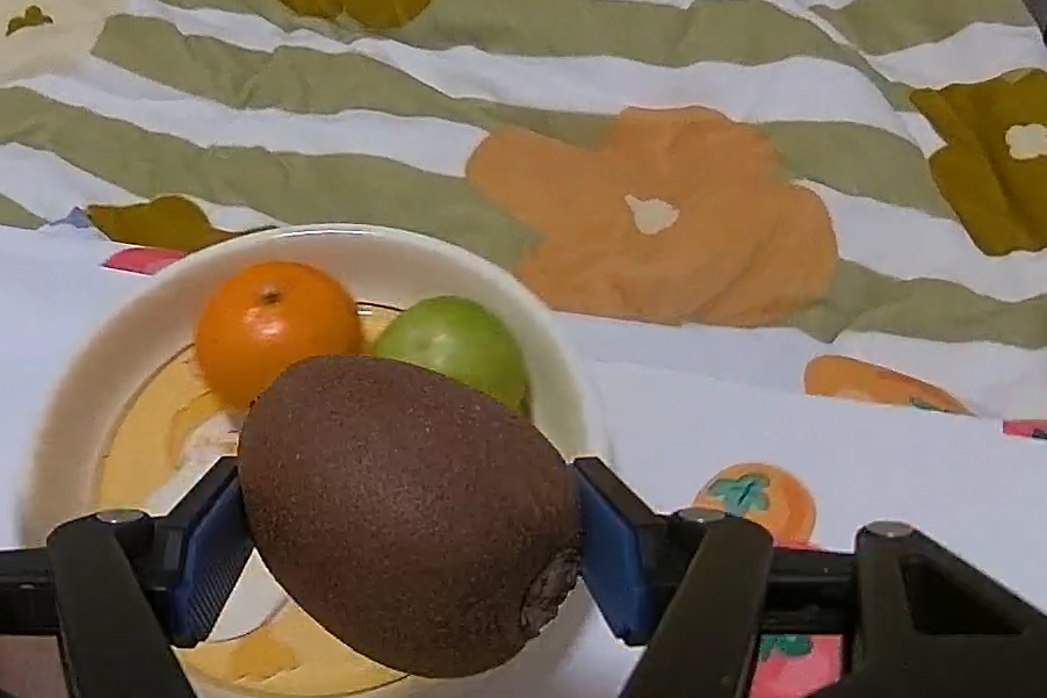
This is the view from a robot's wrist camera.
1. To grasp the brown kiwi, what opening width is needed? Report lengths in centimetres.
Roughly 6 cm.
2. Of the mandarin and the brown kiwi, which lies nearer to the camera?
The brown kiwi.
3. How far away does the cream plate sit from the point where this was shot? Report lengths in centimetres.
Roughly 30 cm.
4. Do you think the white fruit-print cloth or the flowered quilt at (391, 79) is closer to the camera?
The white fruit-print cloth.
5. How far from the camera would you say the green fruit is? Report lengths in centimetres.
Roughly 28 cm.
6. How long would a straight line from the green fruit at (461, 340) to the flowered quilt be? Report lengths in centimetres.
Roughly 52 cm.
